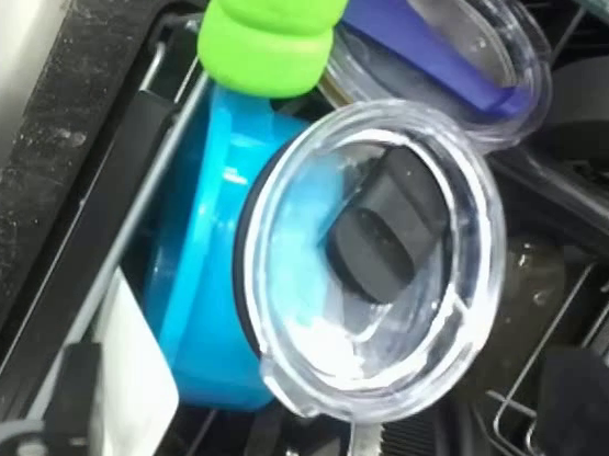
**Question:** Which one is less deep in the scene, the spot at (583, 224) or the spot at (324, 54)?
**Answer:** the spot at (324, 54)

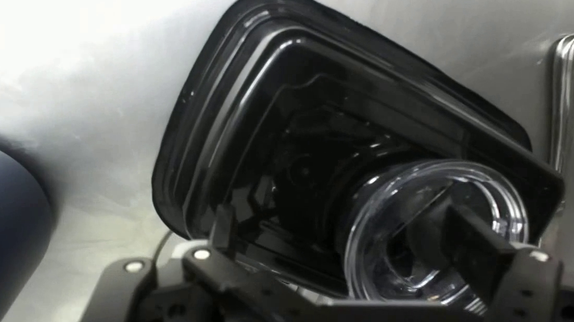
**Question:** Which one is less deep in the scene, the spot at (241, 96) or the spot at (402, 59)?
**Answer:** the spot at (241, 96)

